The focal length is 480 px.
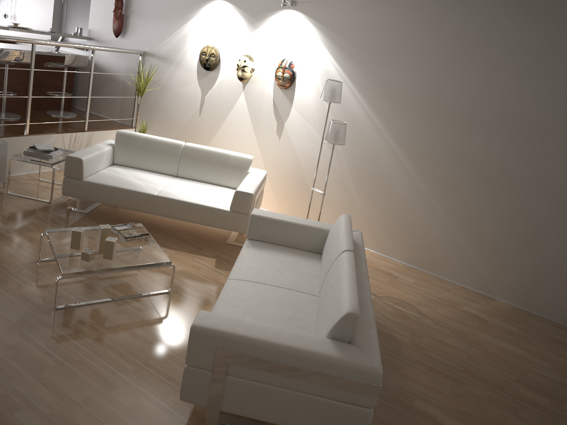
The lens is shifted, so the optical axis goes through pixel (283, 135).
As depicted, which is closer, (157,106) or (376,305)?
(376,305)

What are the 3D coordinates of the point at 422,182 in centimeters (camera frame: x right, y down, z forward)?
(134, 46, 469)

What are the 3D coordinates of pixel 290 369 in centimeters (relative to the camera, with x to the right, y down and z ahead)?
(3, 106, 219)

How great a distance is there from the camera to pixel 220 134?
590cm

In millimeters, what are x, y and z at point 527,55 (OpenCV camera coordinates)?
(2089, -680, 4154)

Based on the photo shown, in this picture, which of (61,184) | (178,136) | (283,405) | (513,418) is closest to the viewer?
(283,405)

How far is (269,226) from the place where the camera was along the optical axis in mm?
3770

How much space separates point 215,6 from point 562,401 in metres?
4.97

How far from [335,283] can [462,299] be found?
2134mm

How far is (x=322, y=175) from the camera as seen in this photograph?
5.23 m

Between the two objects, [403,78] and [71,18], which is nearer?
[403,78]

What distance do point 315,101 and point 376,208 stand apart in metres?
1.29

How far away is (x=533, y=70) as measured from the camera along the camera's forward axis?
4.14 m

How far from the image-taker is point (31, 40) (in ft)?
16.8

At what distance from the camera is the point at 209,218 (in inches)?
172

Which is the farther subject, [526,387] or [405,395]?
[526,387]

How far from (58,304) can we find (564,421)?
322 cm

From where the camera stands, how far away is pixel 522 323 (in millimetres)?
4042

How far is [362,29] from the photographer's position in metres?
4.89

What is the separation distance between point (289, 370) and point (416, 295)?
2317mm

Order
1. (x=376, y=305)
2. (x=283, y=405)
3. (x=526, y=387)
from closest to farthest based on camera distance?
(x=283, y=405) < (x=526, y=387) < (x=376, y=305)

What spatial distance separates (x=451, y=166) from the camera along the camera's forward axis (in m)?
4.54

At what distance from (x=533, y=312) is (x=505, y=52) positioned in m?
2.30
